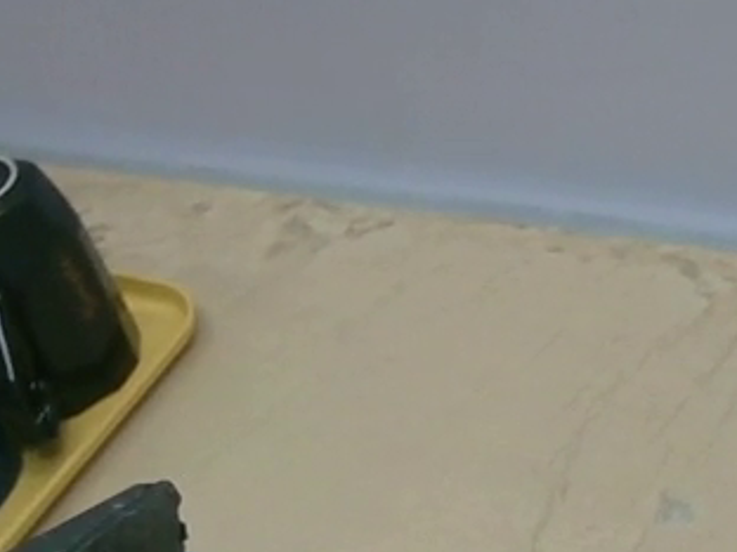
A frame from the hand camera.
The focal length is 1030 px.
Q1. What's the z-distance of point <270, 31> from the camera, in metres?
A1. 0.619 m.

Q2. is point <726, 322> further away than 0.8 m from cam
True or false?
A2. False.

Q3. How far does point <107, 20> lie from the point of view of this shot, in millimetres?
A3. 668 mm.

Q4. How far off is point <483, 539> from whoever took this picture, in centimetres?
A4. 41.9 cm.

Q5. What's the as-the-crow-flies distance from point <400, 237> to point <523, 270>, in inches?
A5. 3.1 in.

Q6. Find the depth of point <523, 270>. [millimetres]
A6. 552 mm.

